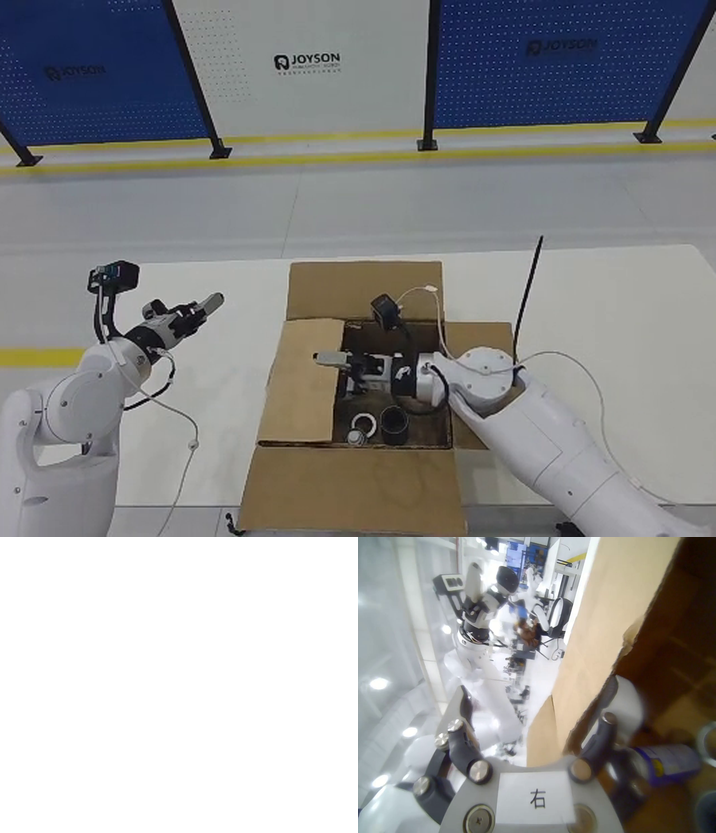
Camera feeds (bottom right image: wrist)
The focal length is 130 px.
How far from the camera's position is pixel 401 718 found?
4631mm

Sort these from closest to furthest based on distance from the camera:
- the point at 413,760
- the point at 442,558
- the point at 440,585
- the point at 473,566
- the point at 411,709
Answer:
the point at 473,566 → the point at 440,585 → the point at 413,760 → the point at 442,558 → the point at 411,709

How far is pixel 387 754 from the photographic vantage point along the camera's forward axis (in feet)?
13.47

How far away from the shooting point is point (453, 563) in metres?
4.73

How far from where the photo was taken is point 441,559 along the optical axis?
13.919ft

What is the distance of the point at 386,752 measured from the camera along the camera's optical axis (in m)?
4.12

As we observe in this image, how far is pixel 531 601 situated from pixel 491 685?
2195 mm

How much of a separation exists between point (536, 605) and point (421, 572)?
14.294ft

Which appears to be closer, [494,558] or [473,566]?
[473,566]

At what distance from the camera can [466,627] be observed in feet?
0.93

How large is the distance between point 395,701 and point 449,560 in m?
5.33

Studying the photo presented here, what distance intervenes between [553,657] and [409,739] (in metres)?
6.09

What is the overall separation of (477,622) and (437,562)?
20.689 ft

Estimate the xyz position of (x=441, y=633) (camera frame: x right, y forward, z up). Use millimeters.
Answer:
(-3657, 5249, 1907)

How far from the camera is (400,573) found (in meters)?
3.59

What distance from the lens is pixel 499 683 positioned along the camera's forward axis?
45.2cm

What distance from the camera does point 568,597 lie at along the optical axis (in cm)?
258.6

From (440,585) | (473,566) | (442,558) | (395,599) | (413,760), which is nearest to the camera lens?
(473,566)

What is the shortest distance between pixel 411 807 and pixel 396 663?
5688 millimetres

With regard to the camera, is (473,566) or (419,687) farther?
(419,687)

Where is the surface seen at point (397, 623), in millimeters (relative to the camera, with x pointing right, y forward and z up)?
(-4192, 3902, 1784)

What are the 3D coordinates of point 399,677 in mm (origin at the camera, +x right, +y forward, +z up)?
(-4486, 4316, 137)

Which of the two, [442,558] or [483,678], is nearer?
[483,678]
